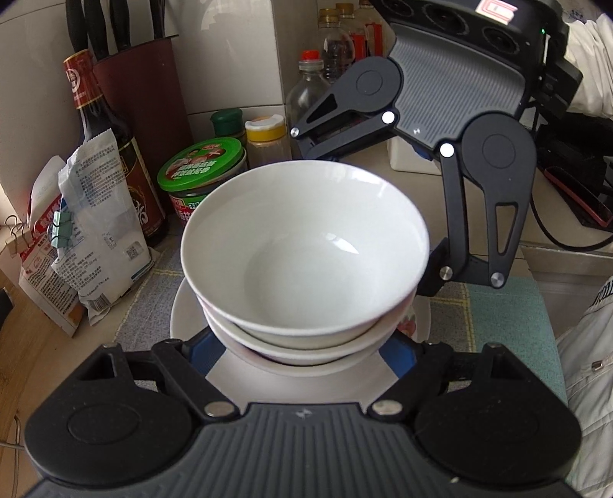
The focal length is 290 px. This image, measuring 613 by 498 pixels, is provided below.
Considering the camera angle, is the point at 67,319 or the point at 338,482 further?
the point at 67,319

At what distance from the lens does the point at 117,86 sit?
0.218m

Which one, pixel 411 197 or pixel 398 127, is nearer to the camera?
pixel 398 127

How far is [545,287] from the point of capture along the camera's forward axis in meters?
0.223

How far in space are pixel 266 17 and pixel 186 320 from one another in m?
0.333

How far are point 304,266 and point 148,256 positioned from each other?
19.5cm

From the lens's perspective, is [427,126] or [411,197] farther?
[411,197]

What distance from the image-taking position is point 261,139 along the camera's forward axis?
302 mm

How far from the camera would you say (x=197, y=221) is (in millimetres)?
124

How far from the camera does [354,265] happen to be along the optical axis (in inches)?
5.96

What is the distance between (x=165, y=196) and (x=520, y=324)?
39.8 cm

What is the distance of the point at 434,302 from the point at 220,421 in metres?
0.211

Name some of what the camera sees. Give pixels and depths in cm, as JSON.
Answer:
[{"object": "knife block", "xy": [141, 77], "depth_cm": 23.5}, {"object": "green-lidded jar", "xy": [202, 169], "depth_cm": 26.7}, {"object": "soy sauce bottle", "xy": [103, 126], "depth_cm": 21.0}]

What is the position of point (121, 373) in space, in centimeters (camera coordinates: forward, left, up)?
(6.7, 5.4, -3.5)

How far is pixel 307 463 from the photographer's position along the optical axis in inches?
1.65

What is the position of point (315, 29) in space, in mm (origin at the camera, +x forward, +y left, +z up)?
(328, -18, 339)

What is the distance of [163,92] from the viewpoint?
274 millimetres

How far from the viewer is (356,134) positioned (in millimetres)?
152
